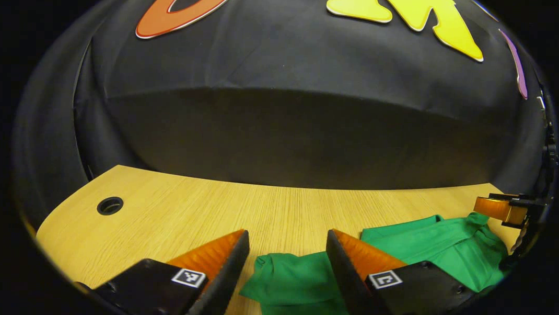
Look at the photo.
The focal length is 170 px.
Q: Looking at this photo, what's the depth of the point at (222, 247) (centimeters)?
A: ~9.9 centimeters
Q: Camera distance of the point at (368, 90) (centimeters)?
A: ~17.4 centimeters
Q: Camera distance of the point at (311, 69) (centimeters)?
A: ~17.1 centimeters
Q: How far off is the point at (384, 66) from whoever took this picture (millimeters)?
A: ~155 millimeters
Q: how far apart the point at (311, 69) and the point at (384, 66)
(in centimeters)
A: ~10.1 centimeters
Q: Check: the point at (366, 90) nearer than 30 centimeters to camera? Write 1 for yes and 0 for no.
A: 1
